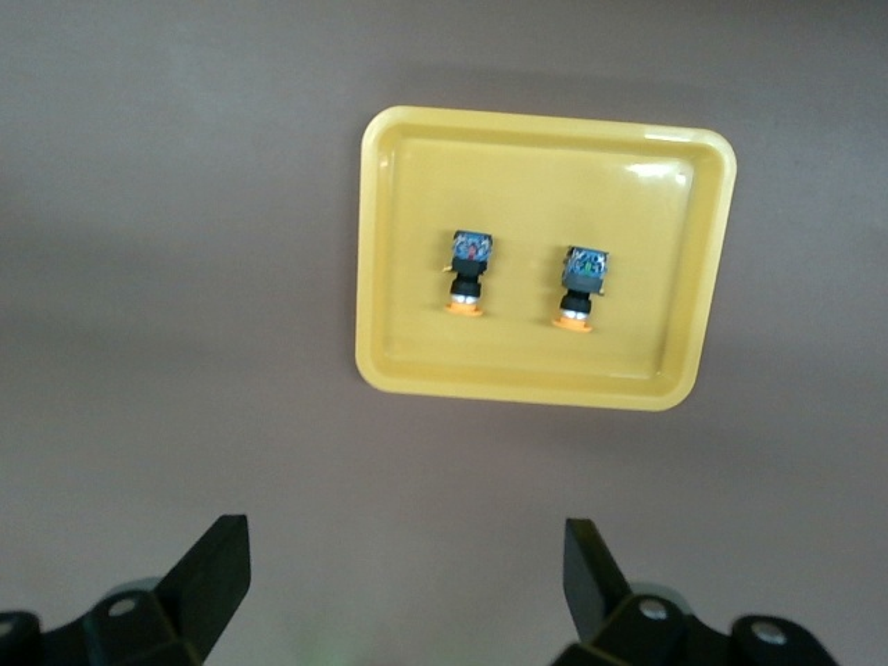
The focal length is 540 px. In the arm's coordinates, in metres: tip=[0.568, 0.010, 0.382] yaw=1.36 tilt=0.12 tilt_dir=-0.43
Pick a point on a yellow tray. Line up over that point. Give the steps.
Yellow tray: pixel (640, 193)
Going straight down, the gripper lands at: (442, 308)
Gap right in the image ≈ 0.188 m
Gap up in the image ≈ 0.110 m
Image right, in the arm's axes = (cos(yaw), sin(yaw)) = (cos(1.36), sin(1.36)) = (0.209, 0.978)
Image up, in the arm's axes = (-sin(yaw), cos(yaw)) = (-0.978, 0.209)
Move = gap right × image right + gap up × image up = 0.188 × (0.209, 0.978) + 0.110 × (-0.978, 0.209) = (-0.068, 0.207) m
Target = tip + move = (0.568, 0.010) + (-0.068, 0.207) = (0.500, 0.217) m
Distance to move = √((-0.068)² + 0.207²) = 0.218 m
Lined up to begin with (within 0.02 m)? 0.218 ≥ 0.02, so no
